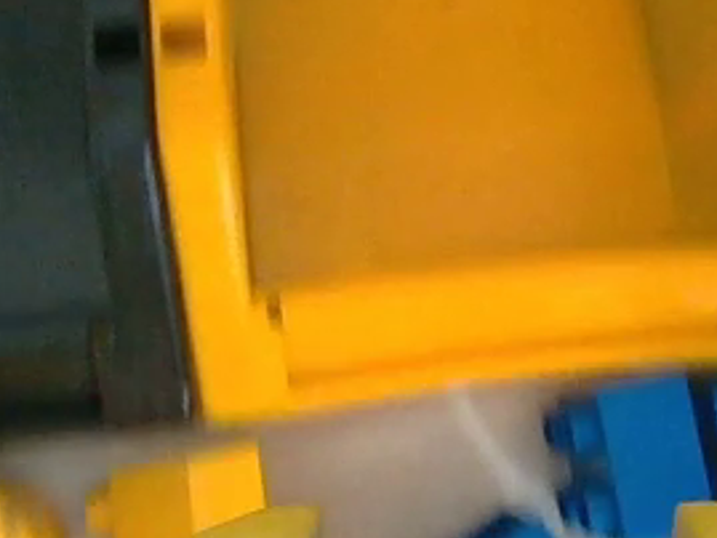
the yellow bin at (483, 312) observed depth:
19.4 cm
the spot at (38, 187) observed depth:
23.0 cm
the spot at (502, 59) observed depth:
24.1 cm
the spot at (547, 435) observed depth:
22.8 cm
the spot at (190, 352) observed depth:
18.7 cm
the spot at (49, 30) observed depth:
23.5 cm
